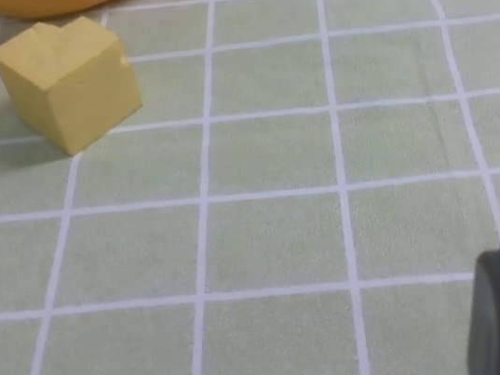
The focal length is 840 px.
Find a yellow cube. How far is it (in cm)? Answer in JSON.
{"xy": [62, 64], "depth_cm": 29.5}
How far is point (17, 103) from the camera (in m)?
0.319
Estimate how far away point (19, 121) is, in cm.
32.8
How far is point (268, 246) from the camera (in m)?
0.271
